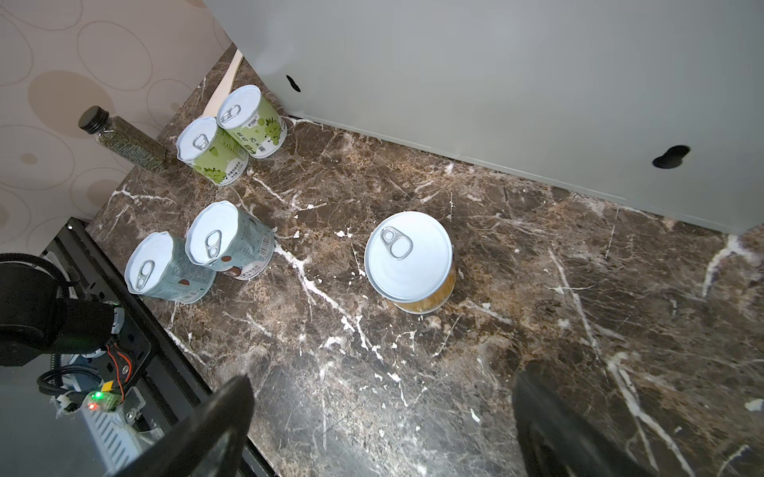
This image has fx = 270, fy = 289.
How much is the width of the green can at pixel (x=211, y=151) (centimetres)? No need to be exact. It measures about 7 centimetres.
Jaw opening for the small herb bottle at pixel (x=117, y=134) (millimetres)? Close to 50 millimetres.
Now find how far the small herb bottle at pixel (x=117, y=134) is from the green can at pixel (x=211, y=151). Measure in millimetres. About 209 millimetres.
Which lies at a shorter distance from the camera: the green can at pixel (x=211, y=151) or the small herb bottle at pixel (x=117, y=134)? That would be the green can.
